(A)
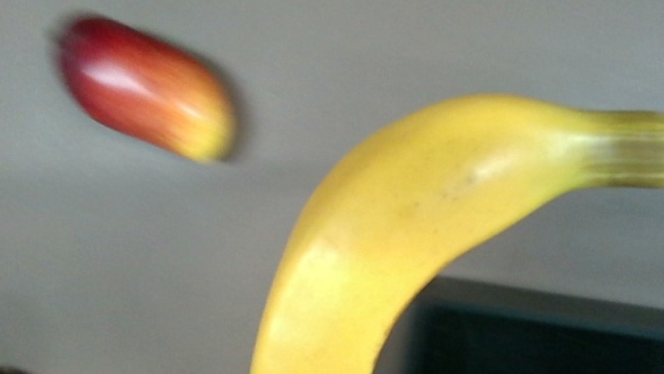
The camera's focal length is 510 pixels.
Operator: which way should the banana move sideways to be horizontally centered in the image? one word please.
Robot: Left.
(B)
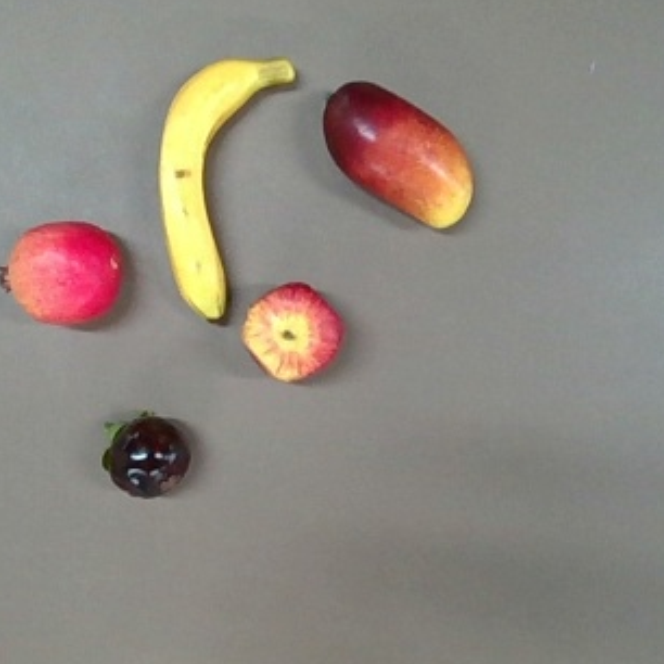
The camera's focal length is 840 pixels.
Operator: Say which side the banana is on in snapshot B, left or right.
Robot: Left.
